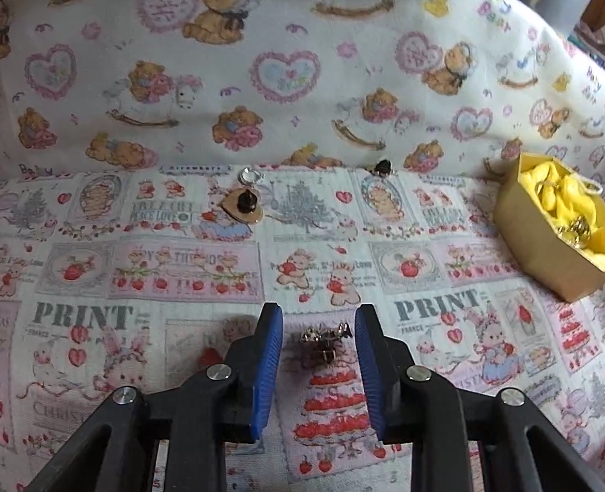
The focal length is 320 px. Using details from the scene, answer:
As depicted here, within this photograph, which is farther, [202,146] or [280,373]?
[202,146]

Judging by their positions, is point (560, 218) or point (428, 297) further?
point (560, 218)

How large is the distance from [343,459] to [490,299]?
120 millimetres

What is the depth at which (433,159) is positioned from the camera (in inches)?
8.39

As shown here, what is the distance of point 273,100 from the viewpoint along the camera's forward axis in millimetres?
159

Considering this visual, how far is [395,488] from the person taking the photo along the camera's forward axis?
0.318 feet

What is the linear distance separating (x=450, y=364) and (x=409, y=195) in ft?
0.37

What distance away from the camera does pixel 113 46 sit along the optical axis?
0.11 meters

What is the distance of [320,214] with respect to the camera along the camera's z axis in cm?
17.7

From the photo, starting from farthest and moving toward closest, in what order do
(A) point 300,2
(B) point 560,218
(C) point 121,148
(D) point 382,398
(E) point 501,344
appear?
(B) point 560,218 → (C) point 121,148 → (E) point 501,344 → (A) point 300,2 → (D) point 382,398

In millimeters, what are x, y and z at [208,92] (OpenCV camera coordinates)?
(-50, -79, 147)

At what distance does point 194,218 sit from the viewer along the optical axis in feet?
0.52

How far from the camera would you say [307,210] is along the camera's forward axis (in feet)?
0.58

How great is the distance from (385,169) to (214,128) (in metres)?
0.11

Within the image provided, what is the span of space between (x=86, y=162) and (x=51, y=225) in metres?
0.05

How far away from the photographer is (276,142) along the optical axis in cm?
18.4

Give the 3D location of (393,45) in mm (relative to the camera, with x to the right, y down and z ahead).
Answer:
(47, -105, 138)

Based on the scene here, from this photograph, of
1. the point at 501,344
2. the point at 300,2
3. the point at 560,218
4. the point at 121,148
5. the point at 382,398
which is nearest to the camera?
the point at 382,398

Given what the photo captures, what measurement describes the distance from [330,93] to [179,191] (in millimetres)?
100

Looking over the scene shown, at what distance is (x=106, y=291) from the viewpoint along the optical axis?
0.403 ft

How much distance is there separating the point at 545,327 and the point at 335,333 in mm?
140

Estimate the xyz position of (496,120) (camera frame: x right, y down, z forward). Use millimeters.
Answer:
(140, -90, 185)

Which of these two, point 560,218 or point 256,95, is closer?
point 256,95
